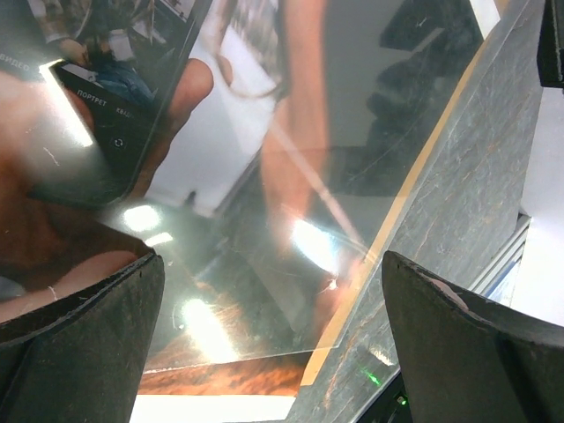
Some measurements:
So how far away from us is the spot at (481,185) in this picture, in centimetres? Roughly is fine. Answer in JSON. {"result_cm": 36}
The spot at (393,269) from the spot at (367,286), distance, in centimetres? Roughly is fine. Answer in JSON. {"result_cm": 15}
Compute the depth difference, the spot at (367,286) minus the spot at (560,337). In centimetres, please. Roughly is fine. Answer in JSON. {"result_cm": 21}
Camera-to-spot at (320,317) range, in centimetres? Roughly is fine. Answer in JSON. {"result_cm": 24}
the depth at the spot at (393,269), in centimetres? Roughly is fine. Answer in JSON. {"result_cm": 13}
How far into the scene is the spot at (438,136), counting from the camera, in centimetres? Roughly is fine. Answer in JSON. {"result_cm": 26}
